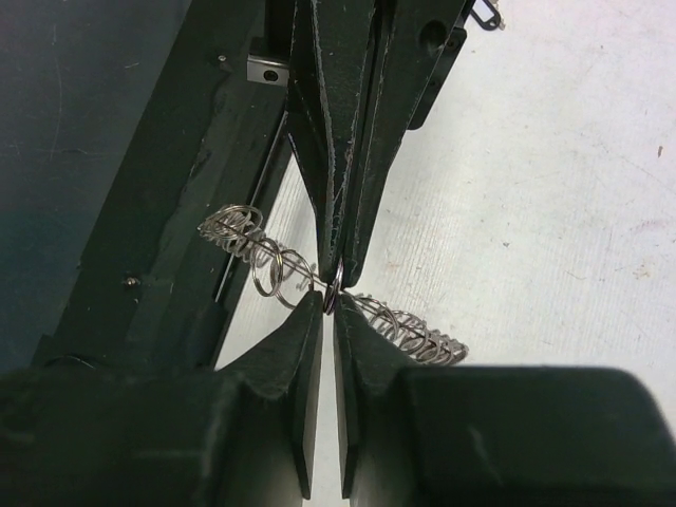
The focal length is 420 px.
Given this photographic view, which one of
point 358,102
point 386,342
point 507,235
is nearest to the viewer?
point 386,342

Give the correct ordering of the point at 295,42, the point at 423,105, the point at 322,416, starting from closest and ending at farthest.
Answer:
the point at 295,42, the point at 423,105, the point at 322,416

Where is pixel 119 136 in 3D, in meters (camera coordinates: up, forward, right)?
(0.116, 0.414, -0.217)

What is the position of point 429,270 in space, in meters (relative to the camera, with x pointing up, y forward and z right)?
(-0.017, 0.386, 0.087)

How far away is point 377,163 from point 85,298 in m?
0.361

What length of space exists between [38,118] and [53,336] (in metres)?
0.222

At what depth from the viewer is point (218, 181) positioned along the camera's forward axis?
1.329 ft

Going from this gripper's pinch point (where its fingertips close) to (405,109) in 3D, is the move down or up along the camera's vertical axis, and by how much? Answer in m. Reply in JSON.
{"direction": "up", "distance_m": 0.062}

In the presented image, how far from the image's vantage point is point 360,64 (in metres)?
0.120

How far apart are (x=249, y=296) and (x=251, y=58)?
0.253 metres

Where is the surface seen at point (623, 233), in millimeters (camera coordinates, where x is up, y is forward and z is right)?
(17, 390, 273)

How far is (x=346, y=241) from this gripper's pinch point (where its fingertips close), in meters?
0.027

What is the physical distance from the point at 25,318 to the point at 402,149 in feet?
1.282

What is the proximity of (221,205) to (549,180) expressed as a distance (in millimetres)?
319

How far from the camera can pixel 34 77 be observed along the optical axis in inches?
16.84

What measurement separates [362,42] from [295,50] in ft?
0.132

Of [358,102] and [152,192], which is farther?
[152,192]

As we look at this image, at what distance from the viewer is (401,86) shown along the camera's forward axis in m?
0.124

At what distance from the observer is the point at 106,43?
0.435 meters

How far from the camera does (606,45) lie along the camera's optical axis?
1.405 ft

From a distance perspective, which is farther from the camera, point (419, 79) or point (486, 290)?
point (486, 290)

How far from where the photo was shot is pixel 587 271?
0.384 meters

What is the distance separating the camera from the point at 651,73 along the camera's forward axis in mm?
422

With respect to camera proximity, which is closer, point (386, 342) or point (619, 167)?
point (386, 342)

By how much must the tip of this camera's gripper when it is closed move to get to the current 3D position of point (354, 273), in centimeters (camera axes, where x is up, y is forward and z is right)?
(1.2, -0.9, 0.9)

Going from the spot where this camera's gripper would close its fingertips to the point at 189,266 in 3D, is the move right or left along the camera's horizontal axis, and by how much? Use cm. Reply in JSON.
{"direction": "left", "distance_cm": 13.4}

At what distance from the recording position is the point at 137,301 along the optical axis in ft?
1.257
